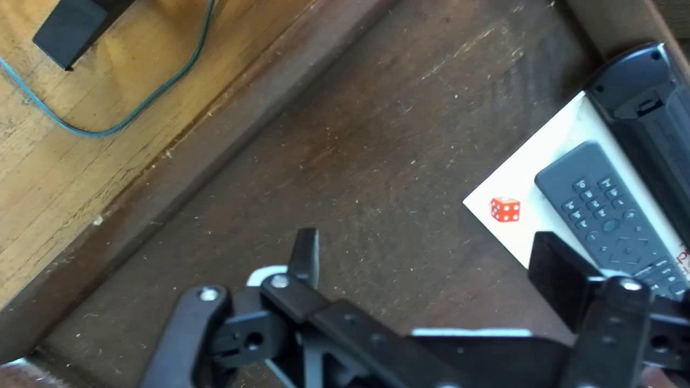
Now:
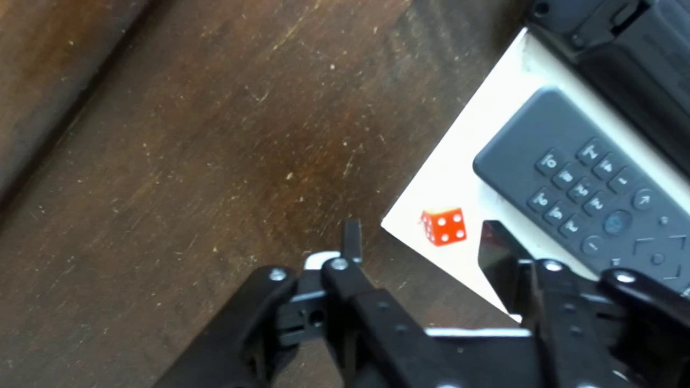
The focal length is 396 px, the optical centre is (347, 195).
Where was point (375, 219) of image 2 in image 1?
[460, 197]
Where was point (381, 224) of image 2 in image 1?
[463, 201]
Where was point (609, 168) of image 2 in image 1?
[615, 193]
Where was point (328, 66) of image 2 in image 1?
[453, 95]
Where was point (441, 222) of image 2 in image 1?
[506, 208]
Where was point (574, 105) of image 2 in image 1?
[604, 154]
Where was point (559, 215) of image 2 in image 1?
[578, 216]
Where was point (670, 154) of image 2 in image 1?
[653, 188]
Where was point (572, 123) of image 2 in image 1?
[601, 164]
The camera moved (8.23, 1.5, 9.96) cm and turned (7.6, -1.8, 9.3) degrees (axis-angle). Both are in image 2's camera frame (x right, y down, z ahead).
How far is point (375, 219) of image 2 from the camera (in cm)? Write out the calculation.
Same point in image 1: (460, 197)
Lens distortion: small
Corrected for the turn = (460, 197) rotated by (-7.6, 1.8, -9.3) degrees = (477, 230)
Disparity in x = 477 − 375 = 102 px
Pixels from centre = 477 − 347 = 130 px
Depth = (focal length × move right − pixels from centre × move ahead) / disparity = (396 × 8.23 − 130 × 9.96) / 102 = (3259.08 − 1294.8) / 102 = 1964.28 / 102 = 19.3 cm
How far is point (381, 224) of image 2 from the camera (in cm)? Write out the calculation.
Same point in image 1: (463, 201)
Lens distortion: small
Corrected for the turn = (463, 201) rotated by (-7.6, 1.8, -9.3) degrees = (481, 234)
Disparity in x = 481 − 381 = 100 px
Pixels from centre = 481 − 347 = 134 px
Depth = (focal length × move right − pixels from centre × move ahead) / disparity = (396 × 8.23 − 134 × 9.96) / 100 = (3259.08 − 1334.64) / 100 = 1924.44 / 100 = 19.2 cm
